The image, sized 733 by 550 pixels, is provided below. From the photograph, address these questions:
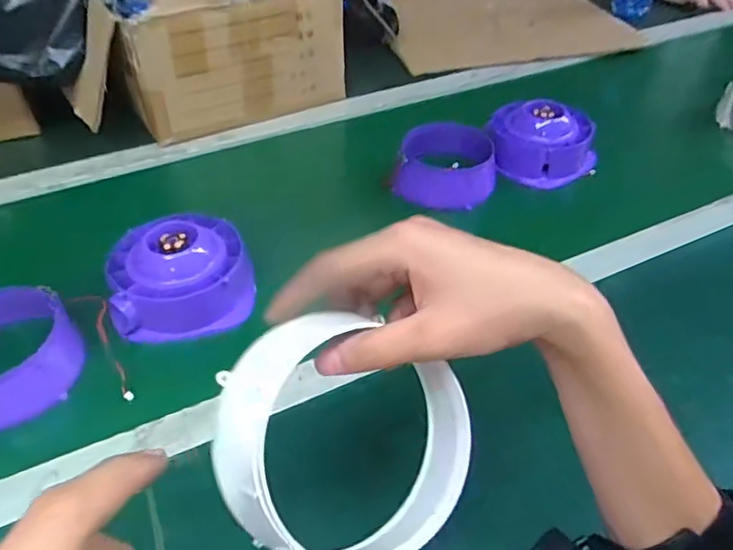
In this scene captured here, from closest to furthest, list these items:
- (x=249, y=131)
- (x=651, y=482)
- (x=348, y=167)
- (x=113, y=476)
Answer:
1. (x=113, y=476)
2. (x=651, y=482)
3. (x=249, y=131)
4. (x=348, y=167)

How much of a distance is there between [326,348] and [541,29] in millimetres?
1014

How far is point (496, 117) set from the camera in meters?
0.783

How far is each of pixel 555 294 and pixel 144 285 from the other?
398 mm

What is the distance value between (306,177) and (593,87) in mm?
578

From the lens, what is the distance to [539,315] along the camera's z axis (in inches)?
10.75

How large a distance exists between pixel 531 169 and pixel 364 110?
272 mm

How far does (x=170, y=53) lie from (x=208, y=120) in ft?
0.330

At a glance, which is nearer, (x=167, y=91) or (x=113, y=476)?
(x=113, y=476)

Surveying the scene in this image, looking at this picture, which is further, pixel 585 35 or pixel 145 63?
pixel 585 35

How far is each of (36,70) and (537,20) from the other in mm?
865

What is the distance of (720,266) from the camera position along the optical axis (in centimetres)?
62.8

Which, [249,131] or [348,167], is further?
[348,167]

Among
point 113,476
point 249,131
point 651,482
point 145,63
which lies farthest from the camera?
point 249,131

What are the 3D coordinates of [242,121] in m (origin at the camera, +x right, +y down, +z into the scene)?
(-0.173, -0.213, 0.813)

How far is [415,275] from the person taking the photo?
281 millimetres

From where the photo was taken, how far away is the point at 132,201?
42.44 inches

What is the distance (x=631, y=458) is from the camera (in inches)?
11.31

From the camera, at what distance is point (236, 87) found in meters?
0.784

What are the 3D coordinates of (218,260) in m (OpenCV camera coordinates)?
(-0.145, -0.015, 0.573)

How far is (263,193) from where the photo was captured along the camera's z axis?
1.001 meters

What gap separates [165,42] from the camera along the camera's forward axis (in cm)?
70.9

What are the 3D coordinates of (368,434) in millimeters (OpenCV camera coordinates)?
(2, 132, 484)
